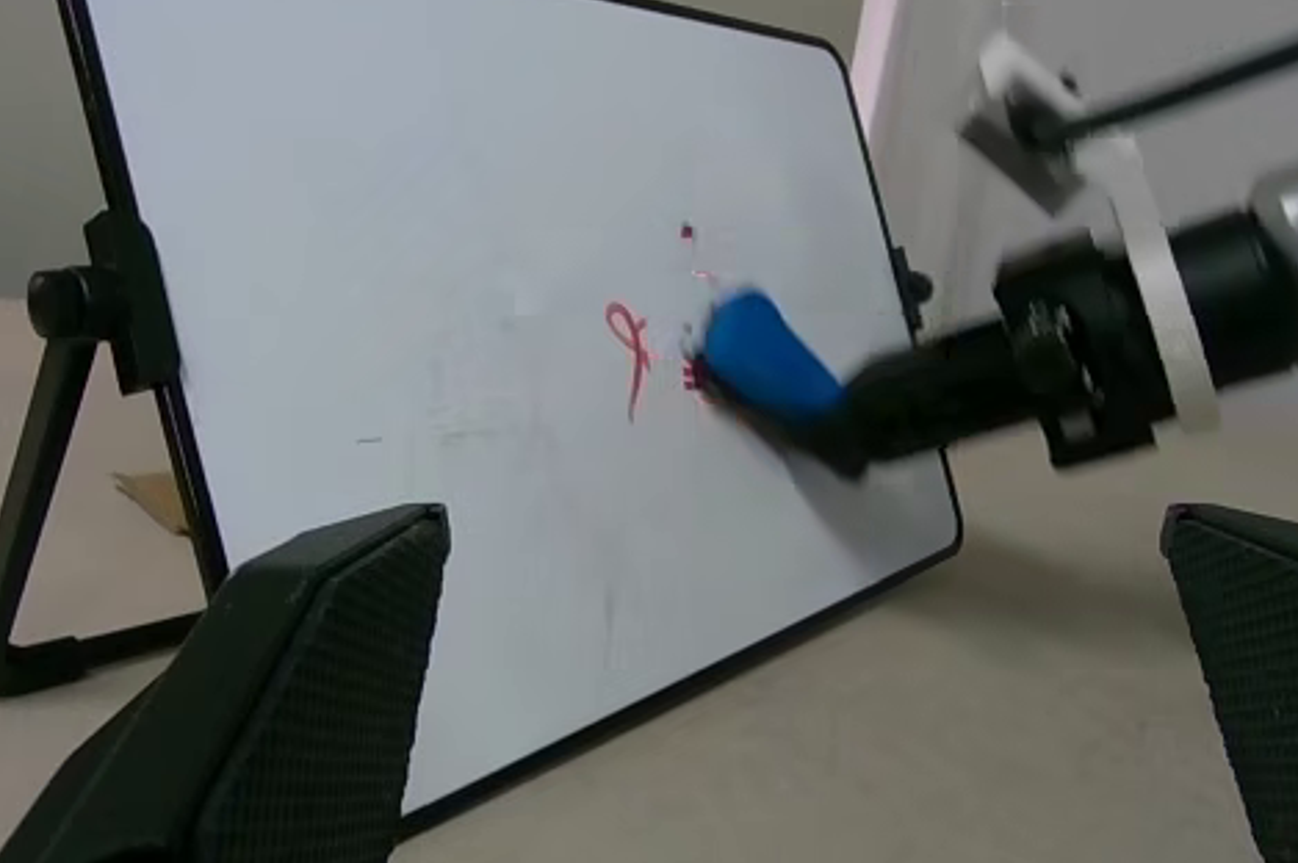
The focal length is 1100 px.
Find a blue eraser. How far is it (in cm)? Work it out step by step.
Location: (756, 358)
Edge pixels: (717, 308), (809, 419)
Span in pixels = sqrt((809 - 717)^2 + (419 - 308)^2) = 144 px
Actual span: about 4.4 cm
Depth = focal length * actual span / span in pixels = 1100 * 4.4 / 144 = 33.6 cm
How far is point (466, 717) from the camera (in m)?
0.25
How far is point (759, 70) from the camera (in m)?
0.38
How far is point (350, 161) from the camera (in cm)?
26.1
